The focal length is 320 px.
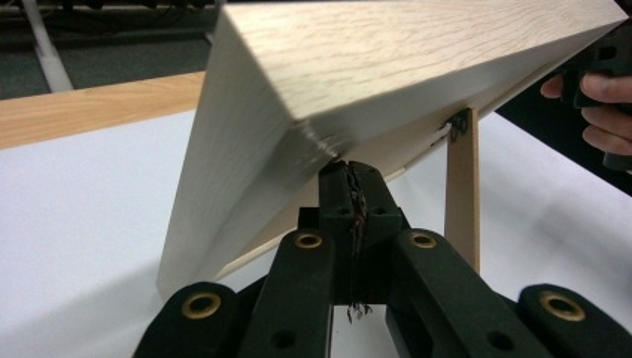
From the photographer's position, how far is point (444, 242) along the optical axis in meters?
0.07

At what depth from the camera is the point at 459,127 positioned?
0.19 m

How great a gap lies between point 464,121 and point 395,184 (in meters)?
0.14

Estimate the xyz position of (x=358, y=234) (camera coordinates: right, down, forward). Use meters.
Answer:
(0.011, 0.014, 0.080)

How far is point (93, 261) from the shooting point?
0.670 ft

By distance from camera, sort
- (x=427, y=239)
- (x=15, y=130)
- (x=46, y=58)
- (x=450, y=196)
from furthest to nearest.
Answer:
(x=46, y=58)
(x=15, y=130)
(x=450, y=196)
(x=427, y=239)

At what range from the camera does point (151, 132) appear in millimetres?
297

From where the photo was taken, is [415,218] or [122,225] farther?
[415,218]

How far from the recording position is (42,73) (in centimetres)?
125.2

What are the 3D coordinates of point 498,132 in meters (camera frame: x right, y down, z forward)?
(0.258, -0.065, 0.449)

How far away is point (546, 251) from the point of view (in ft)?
1.02

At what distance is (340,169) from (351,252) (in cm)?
2.9

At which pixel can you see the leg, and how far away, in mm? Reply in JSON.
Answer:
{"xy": [461, 194], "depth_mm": 184}

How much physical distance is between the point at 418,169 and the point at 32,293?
1.087ft

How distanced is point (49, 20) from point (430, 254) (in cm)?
199.6

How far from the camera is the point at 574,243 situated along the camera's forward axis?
0.33 m

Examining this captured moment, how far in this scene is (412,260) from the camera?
0.215ft

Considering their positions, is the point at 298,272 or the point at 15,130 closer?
the point at 298,272
